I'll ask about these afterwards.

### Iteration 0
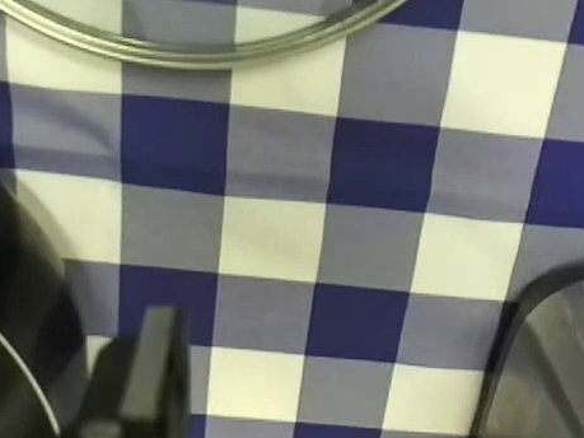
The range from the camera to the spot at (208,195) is 0.40m.
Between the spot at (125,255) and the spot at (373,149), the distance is 0.12m.

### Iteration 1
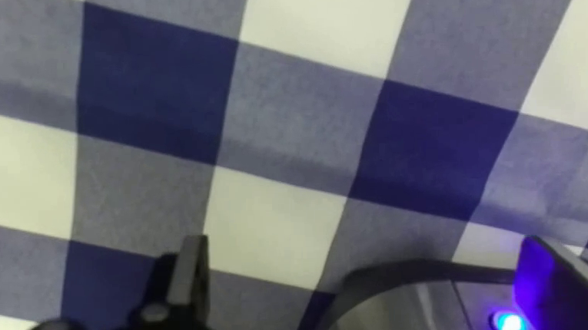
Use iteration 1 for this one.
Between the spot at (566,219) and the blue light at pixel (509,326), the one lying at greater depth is the spot at (566,219).
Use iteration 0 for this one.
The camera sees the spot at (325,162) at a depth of 0.40m.
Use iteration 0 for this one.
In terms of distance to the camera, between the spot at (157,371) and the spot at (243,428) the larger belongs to the spot at (243,428).
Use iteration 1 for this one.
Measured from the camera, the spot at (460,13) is 0.17m away.
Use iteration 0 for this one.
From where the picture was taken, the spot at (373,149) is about 0.39m away.
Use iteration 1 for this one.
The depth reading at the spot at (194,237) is 0.15m.
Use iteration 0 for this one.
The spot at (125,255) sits 0.41m from the camera.
